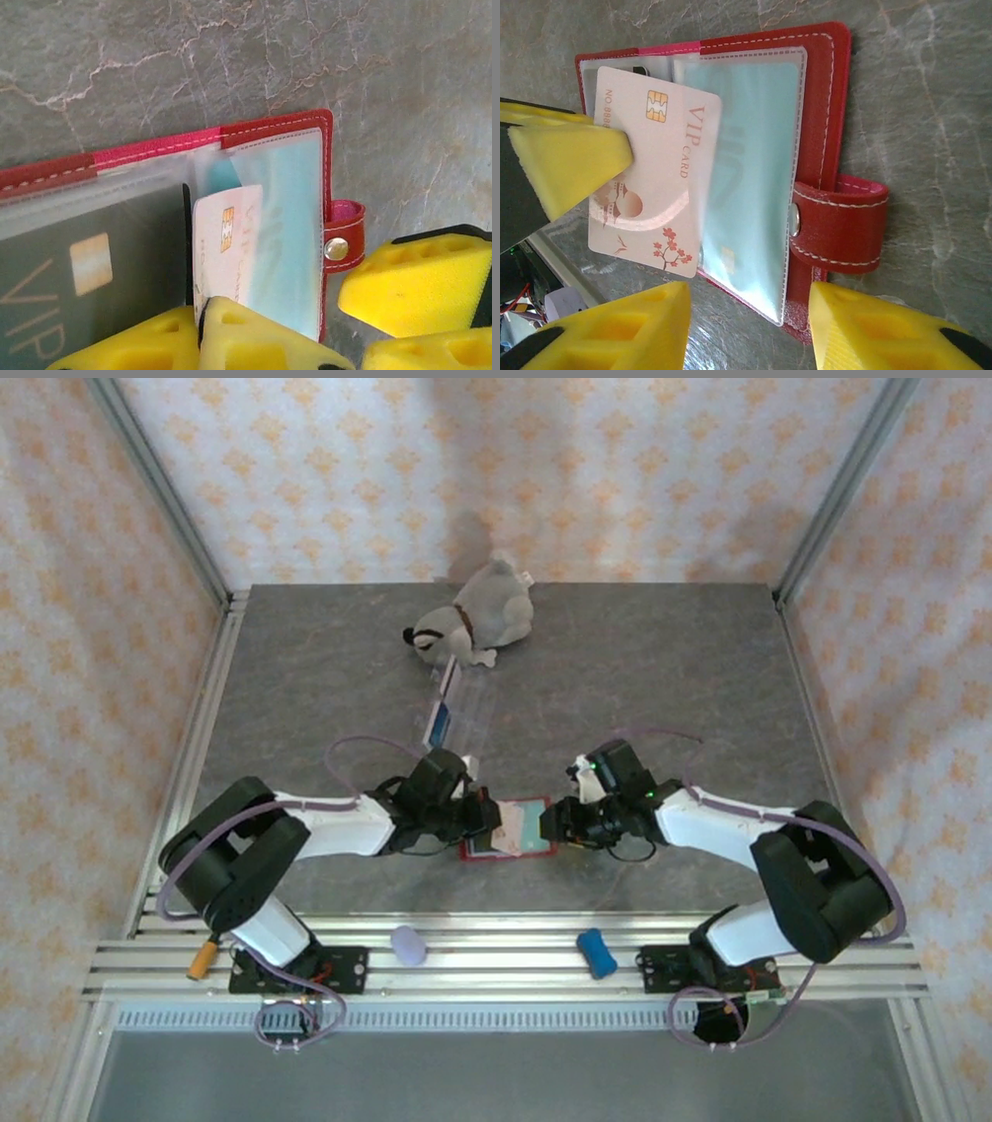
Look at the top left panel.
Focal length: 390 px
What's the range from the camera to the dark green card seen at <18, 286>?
Depth: 3.0 inches.
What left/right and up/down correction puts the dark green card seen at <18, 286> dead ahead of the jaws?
Move 1.5 inches to the left and 0.8 inches up.
